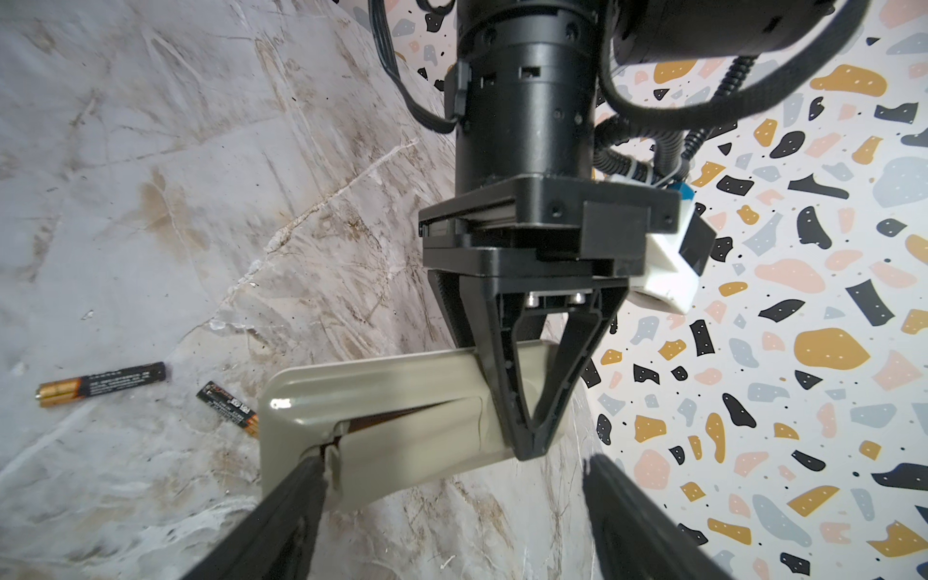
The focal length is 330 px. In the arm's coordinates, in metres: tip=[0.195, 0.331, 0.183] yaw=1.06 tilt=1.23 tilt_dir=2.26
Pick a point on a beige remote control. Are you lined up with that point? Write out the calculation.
Beige remote control: at (392, 417)
Going straight down, the gripper lands at: (375, 484)
Error right in the picture: about -0.002 m
Error up in the picture: about 0.020 m
Picture right, in the arm's axes = (cos(yaw), sin(yaw)) = (cos(1.06), sin(1.06)) = (0.489, 0.872)
Picture up, in the arm's axes = (-sin(yaw), cos(yaw)) = (-0.872, 0.489)
Move = error right * picture right + error up * picture up = -0.002 * (0.489, 0.872) + 0.020 * (-0.872, 0.489) = (-0.018, 0.008) m
Goal = tip + move = (0.195, 0.331) + (-0.018, 0.008) = (0.177, 0.339) m
Length of the move = sqrt((-0.018)^2 + 0.008^2) = 0.01970 m
Lined up (within 0.02 m)? 0.01970 < 0.02, so yes
